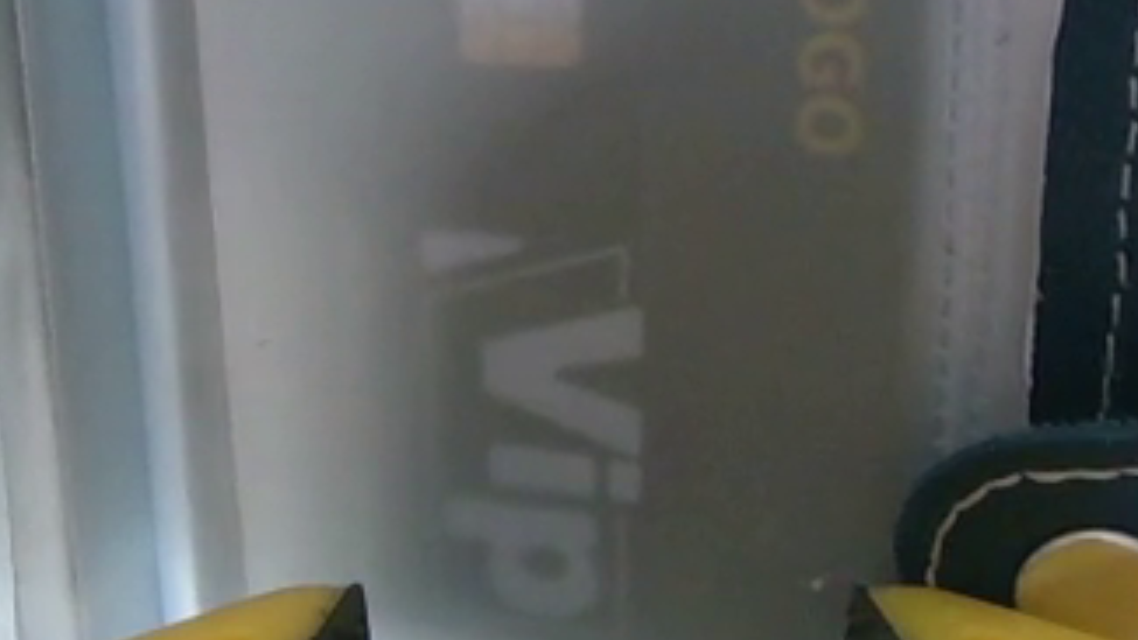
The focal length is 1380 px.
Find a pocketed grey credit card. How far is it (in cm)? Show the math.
Location: (569, 103)
Endpoints: (222, 257), (912, 267)
Size in the image = √((912 − 222)² + (267 − 257)²) = 690 px
Real size ≈ 5.2 cm
Distance from the camera = focal length × real size / size in the image = 1380 × 5.2 / 690 = 10.4 cm
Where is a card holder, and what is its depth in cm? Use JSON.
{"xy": [526, 155], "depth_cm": 9.9}
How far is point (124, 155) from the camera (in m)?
0.105
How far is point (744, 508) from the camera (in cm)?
10.3
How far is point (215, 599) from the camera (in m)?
0.113
